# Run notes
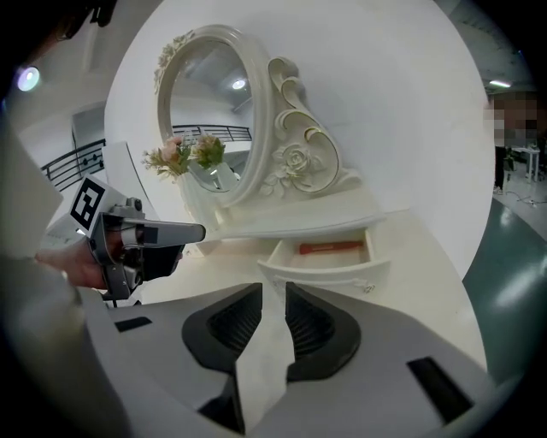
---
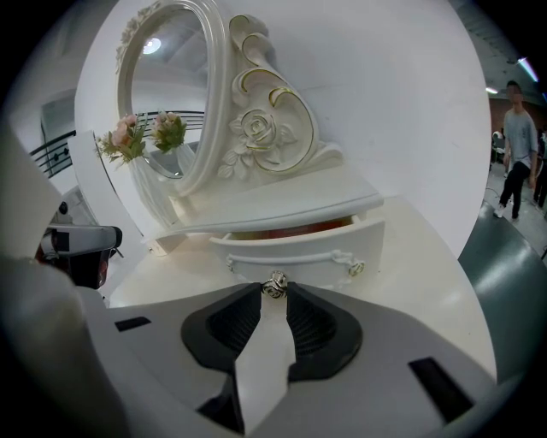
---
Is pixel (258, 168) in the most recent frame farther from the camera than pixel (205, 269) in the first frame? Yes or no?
no
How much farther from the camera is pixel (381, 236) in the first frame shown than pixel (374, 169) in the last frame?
4.4 cm
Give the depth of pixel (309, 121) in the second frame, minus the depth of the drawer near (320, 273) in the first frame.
2.9 cm
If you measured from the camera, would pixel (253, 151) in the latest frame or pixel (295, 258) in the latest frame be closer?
pixel (295, 258) in the latest frame
